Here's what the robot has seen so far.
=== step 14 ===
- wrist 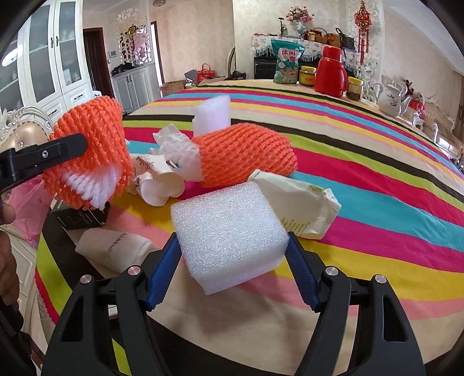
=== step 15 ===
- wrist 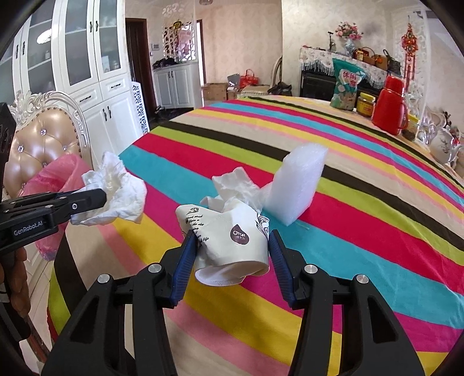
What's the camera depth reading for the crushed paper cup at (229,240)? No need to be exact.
102 millimetres

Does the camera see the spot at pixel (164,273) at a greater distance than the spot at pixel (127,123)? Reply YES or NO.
NO

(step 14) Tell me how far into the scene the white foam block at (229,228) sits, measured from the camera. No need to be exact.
111 millimetres

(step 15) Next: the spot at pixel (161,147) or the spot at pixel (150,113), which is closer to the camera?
the spot at pixel (161,147)

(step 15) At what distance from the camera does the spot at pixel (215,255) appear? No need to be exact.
99 millimetres

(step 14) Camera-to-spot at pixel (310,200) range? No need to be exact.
142 millimetres

